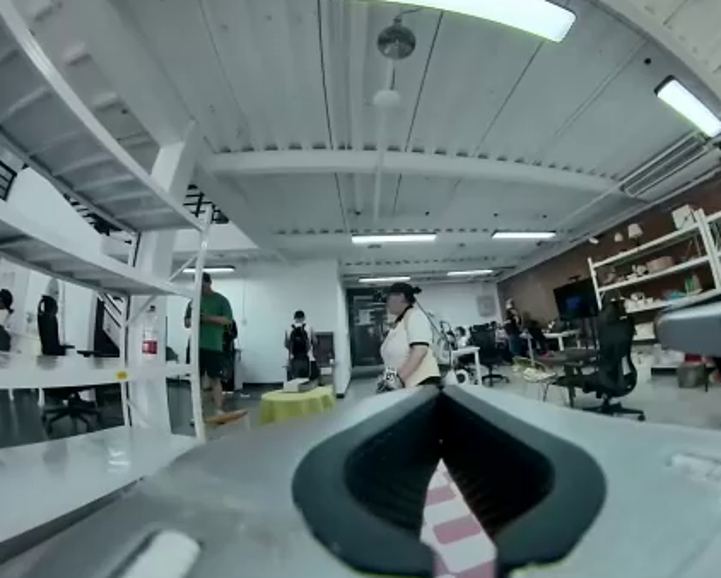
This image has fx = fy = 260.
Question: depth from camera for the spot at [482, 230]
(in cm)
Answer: approx. 402.3 centimetres

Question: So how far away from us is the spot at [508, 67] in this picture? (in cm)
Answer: approx. 117.1 centimetres

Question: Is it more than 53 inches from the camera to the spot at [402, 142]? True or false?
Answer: true

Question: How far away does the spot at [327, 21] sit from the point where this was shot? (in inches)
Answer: approx. 41.6 inches

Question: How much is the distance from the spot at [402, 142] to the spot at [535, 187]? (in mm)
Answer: approx. 1920 millimetres

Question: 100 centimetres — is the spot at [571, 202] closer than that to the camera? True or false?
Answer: false

